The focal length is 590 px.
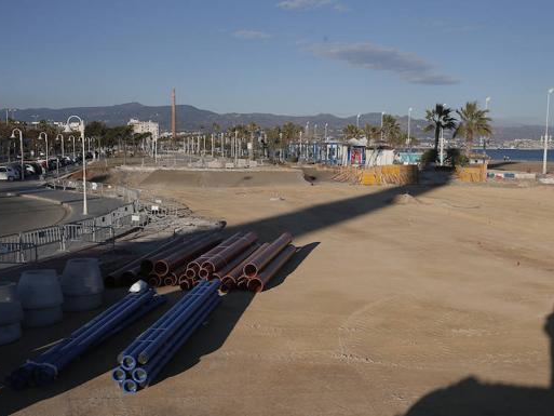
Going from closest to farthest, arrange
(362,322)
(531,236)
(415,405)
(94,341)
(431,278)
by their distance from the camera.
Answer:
1. (415,405)
2. (94,341)
3. (362,322)
4. (431,278)
5. (531,236)

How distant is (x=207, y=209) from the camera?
36800 millimetres

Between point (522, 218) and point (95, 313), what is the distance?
91.3 ft

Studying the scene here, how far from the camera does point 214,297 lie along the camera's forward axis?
13.7 metres

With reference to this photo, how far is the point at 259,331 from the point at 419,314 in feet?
13.2

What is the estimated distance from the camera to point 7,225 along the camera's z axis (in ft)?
87.2

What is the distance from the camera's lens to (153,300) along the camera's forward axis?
1363 cm

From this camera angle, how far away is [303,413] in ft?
28.0

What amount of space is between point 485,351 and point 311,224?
19823 millimetres

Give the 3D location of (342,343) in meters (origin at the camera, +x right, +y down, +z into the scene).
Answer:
(1.31, 2.68, 11.65)

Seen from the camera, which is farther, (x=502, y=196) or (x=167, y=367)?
(x=502, y=196)

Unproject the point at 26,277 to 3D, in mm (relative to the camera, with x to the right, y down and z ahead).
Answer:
(-5141, 1419, 12139)

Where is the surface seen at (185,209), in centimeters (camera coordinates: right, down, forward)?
(-550, 7, 3529)

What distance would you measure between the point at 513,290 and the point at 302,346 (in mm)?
8082

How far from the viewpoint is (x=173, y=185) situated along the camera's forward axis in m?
58.8

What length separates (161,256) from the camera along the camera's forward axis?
664 inches

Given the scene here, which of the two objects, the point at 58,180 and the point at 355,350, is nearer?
the point at 355,350

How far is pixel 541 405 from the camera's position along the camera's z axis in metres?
8.88

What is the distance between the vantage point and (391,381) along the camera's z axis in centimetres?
974

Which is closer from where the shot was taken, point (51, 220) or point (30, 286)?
point (30, 286)

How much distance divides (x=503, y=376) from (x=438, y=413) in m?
2.10

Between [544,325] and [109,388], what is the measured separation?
31.1ft

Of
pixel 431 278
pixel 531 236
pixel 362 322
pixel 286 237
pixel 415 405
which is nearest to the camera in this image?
pixel 415 405
